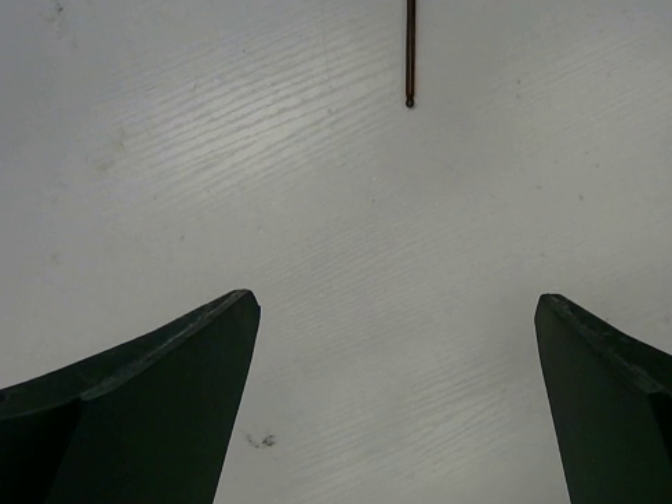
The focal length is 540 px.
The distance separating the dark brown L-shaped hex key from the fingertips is 19.6 cm.
